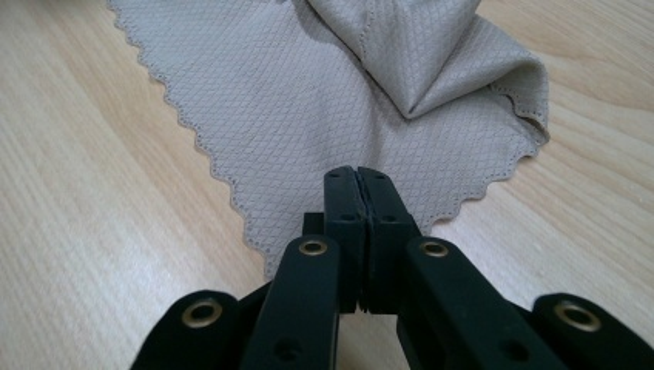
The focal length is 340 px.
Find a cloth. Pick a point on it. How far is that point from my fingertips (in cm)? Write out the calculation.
Where the fingertips would meet: pixel (352, 204), depth ~ 11.2 cm
Cloth: pixel (318, 85), depth ~ 13.4 cm
Ahead = object depth - fingertip depth = 13.4 - 11.2 = 2.2 cm
Right of the fingertips ~ -1.2 cm
Down from the fingertips ~ -4.6 cm
Total distance = sqrt(ahead**2 + right**2 + down**2) = sqrt(2.2**2 + (-1.2)**2 + (-4.6)**2) = 5.2 cm
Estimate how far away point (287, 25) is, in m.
0.151
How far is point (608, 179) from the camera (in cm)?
12.0
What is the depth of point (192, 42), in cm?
15.0
